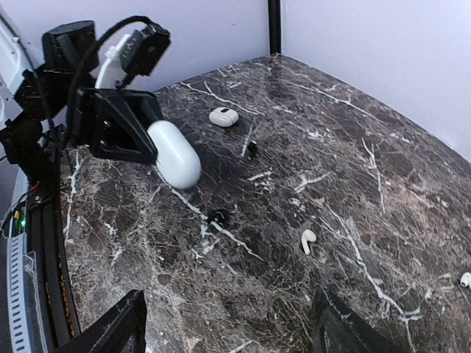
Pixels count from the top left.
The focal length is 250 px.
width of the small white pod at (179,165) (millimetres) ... 34
